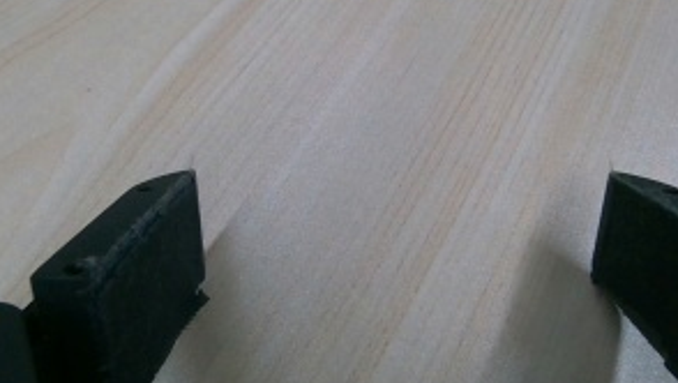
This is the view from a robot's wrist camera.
A straight line from the surface at [307, 363] to the surface at [174, 301] would be one inch long.
In this image, the surface at [388, 100] is behind the surface at [307, 363] by roughly one inch.
The z-distance from the camera to the surface at [174, 301] is three inches.
The estimated depth of the surface at [425, 51] from the camera is five inches.
The camera sees the surface at [603, 111] at a depth of five inches.
